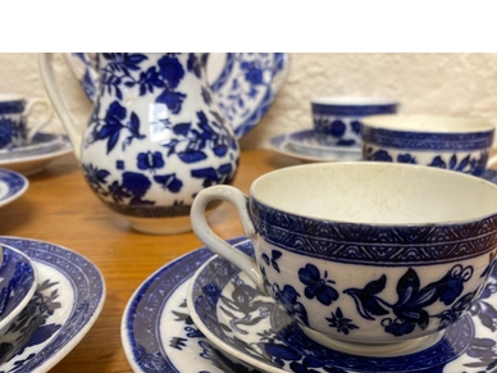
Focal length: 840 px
| larger camera distance point (196, 73) or the porcelain cup with blue pattern @ (365, 249) | Point (196, 73). |
| distance the porcelain cup with blue pattern @ (365, 249) to point (305, 340) | 5.7 centimetres. |
| point (352, 283) depth (from camera) | 28.8 centimetres. |
